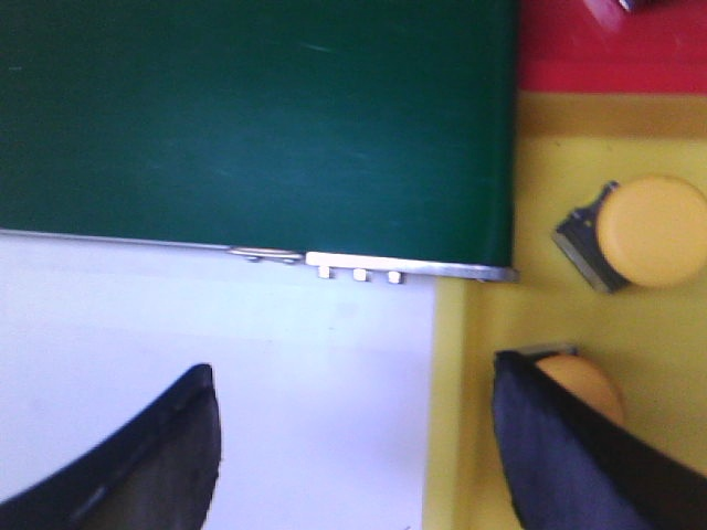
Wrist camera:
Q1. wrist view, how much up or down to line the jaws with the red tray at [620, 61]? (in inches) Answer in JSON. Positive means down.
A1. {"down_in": -2.6}

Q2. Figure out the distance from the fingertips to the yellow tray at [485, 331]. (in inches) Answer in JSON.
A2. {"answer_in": 6.5}

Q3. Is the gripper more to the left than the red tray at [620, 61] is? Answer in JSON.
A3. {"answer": true}

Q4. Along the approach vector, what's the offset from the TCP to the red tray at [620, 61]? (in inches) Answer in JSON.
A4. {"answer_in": 6.0}

